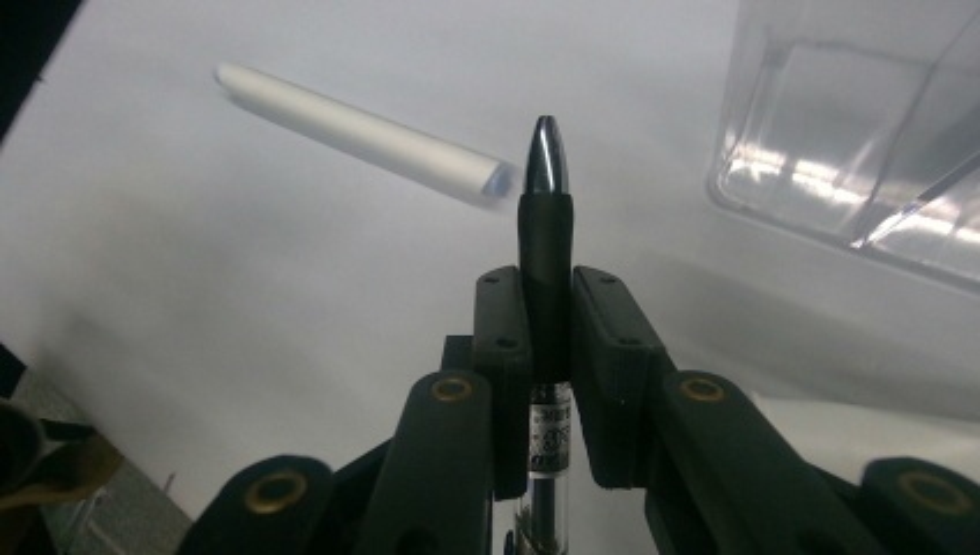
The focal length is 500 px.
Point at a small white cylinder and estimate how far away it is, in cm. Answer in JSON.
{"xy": [454, 169], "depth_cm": 17.0}
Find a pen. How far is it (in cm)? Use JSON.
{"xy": [546, 216], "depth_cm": 8.6}
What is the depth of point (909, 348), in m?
0.129
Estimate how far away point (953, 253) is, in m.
0.129
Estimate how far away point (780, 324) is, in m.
0.139
